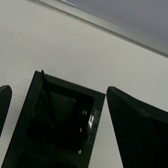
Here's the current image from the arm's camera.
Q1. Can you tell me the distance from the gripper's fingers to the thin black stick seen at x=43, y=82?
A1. Something like 7.5 cm.

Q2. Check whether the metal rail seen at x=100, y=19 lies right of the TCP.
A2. Yep

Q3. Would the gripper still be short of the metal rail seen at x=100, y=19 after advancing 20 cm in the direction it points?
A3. Yep

